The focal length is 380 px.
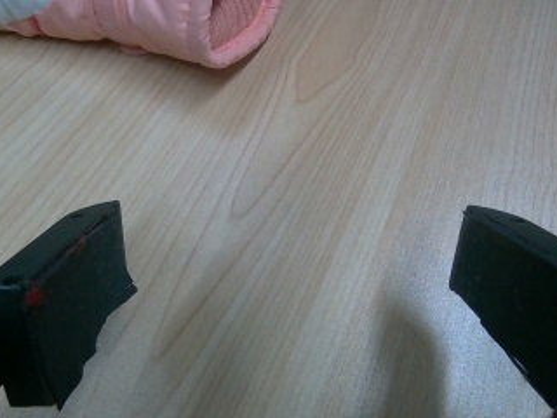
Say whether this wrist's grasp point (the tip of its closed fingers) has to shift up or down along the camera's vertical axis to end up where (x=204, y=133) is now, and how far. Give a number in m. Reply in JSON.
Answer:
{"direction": "up", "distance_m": 0.038}

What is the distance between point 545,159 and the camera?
5.49 inches

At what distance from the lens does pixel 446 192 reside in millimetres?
133

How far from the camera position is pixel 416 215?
129mm

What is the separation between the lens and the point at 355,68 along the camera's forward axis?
165 millimetres

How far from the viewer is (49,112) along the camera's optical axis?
15.6 centimetres

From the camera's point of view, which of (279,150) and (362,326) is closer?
(362,326)

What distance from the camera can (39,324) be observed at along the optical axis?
0.199 ft

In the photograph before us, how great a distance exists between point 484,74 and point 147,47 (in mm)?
142

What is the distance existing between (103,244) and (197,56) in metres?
0.092

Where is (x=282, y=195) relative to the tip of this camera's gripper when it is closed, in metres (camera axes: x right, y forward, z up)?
(-0.001, 0.019, 0.012)

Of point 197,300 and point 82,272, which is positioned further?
point 197,300

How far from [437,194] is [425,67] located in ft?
0.212

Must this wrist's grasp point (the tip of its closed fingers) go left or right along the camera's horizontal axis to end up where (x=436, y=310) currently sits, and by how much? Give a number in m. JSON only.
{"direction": "right", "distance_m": 0.044}

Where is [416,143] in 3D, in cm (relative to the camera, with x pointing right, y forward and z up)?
(5.1, 14.4, 2.4)

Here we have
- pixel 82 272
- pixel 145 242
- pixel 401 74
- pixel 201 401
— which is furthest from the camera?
pixel 401 74

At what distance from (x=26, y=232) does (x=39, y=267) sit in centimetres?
7.9

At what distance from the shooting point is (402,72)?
16.4 centimetres

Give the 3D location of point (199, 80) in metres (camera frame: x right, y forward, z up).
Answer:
(-0.035, 0.164, 0.056)

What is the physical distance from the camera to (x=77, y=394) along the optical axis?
101mm

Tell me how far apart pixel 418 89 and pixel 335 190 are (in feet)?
0.201

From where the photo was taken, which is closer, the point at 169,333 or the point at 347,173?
the point at 169,333

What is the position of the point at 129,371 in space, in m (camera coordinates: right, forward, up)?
(-0.042, 0.104, -0.046)

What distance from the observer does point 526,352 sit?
0.245 feet

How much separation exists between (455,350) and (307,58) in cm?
12.8

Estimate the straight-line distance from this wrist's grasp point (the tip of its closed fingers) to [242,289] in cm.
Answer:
2.2

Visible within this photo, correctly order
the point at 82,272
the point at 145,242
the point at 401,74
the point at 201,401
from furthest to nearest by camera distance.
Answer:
the point at 401,74 > the point at 145,242 > the point at 201,401 > the point at 82,272
